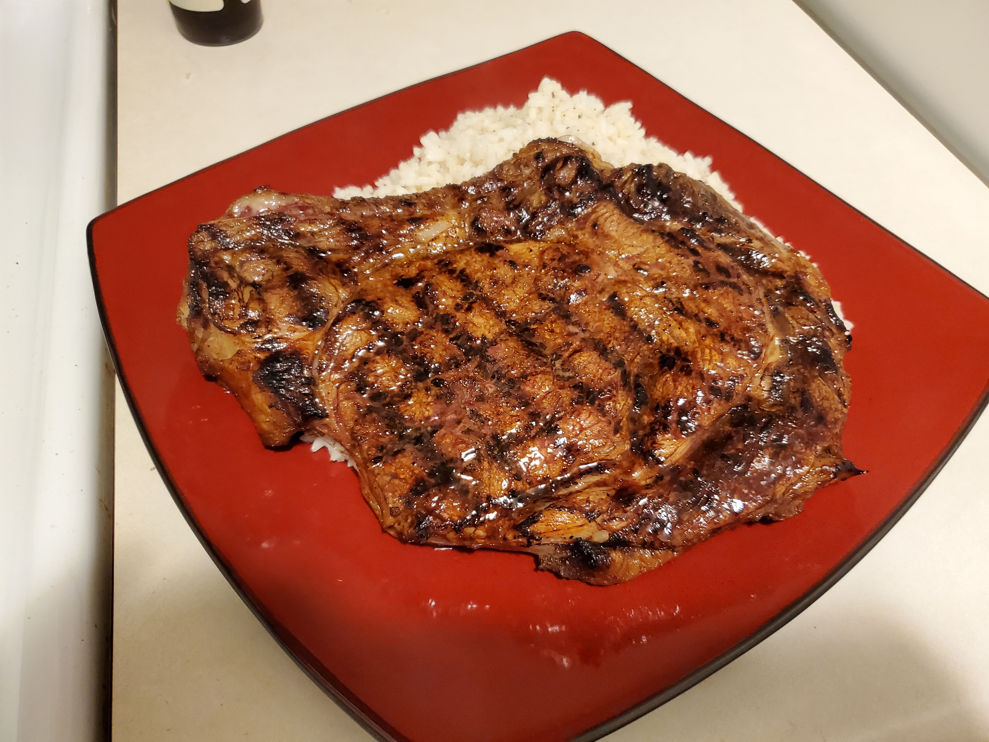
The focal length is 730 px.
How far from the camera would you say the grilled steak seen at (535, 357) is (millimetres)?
226 millimetres
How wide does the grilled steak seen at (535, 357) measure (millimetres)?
127 millimetres
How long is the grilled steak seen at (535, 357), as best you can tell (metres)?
0.210 metres
